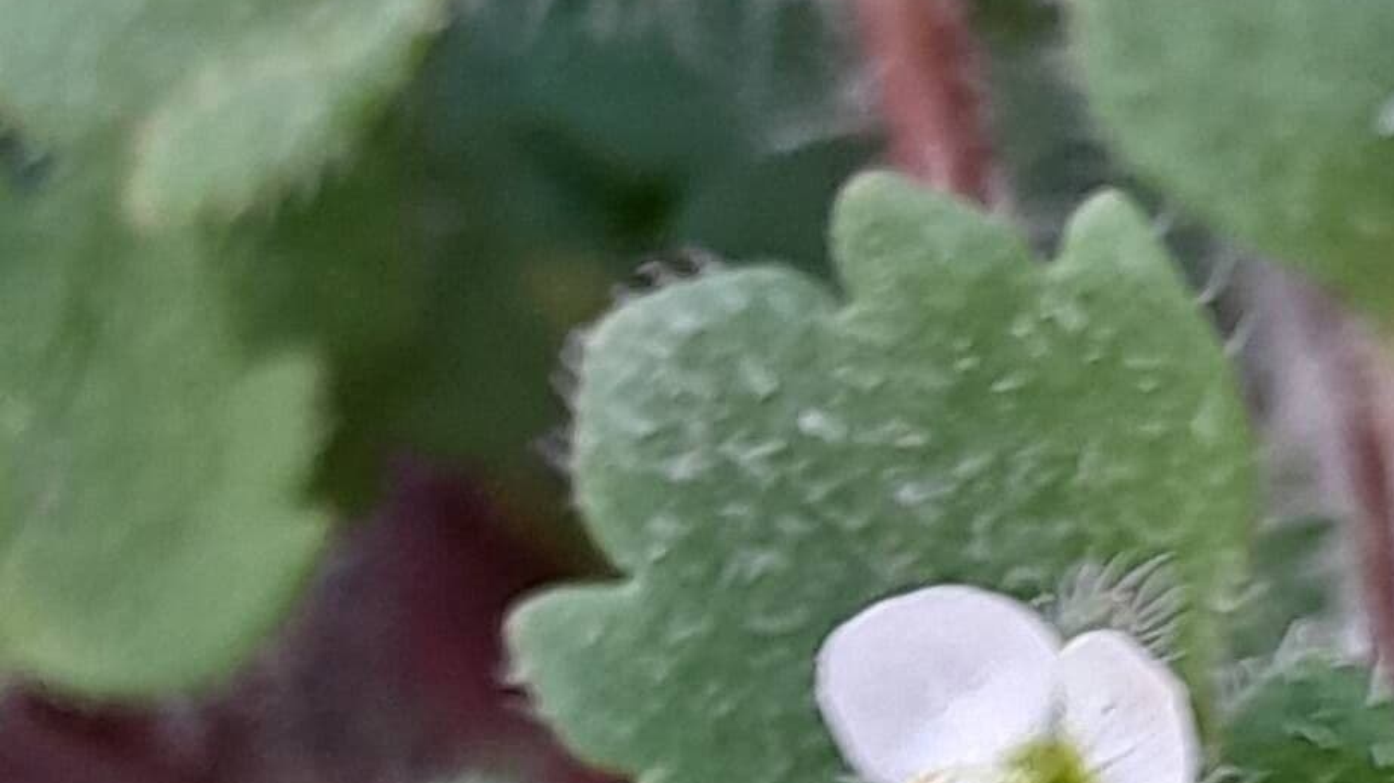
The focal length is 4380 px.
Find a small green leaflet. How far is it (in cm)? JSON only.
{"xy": [859, 510], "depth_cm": 8.2}
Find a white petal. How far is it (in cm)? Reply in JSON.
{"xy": [936, 682], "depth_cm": 7.6}
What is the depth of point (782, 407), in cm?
8.2
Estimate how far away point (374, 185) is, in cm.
11.3
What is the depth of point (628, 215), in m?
0.119
